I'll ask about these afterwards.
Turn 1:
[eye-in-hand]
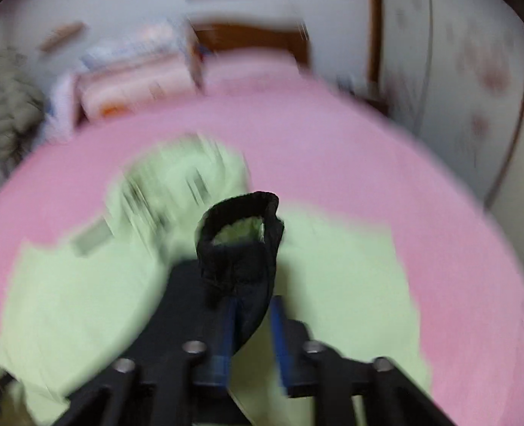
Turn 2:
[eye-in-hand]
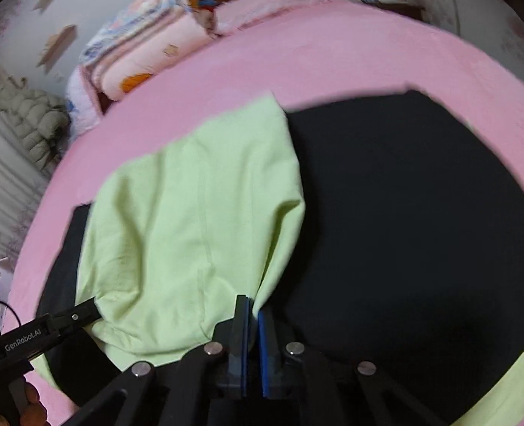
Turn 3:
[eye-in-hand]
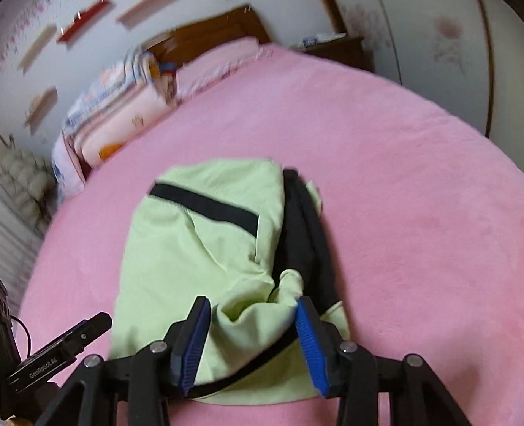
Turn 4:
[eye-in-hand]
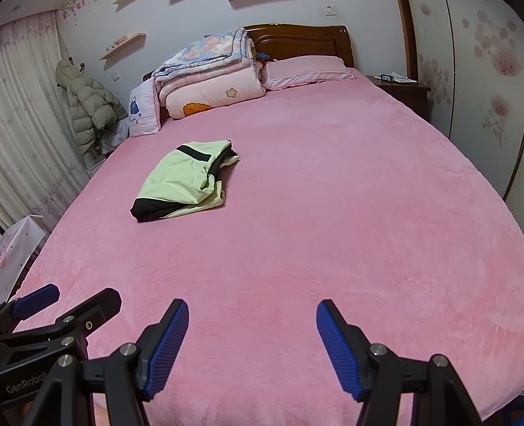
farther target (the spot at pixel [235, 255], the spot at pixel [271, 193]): the spot at pixel [271, 193]
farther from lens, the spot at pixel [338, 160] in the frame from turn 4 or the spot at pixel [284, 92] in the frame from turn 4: the spot at pixel [284, 92] in the frame from turn 4
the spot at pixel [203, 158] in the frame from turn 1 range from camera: 38.5 cm
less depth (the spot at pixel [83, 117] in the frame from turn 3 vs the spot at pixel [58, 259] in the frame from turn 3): the spot at pixel [58, 259] in the frame from turn 3
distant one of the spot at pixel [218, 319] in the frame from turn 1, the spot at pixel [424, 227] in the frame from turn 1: the spot at pixel [424, 227] in the frame from turn 1
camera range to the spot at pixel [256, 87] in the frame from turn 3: 76.1 cm
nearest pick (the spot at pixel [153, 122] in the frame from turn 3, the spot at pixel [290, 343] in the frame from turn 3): the spot at pixel [290, 343] in the frame from turn 3
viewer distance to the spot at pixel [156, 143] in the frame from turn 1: 56.9 cm
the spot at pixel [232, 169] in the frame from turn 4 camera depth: 67.6 cm
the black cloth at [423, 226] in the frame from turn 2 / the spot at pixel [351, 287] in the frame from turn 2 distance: 5.5 cm
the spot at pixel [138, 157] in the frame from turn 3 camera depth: 81.4 cm
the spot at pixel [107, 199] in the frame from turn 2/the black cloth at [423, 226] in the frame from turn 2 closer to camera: the black cloth at [423, 226] in the frame from turn 2
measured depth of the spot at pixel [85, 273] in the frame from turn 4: 49.2 cm
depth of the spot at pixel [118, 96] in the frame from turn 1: 87.8 cm
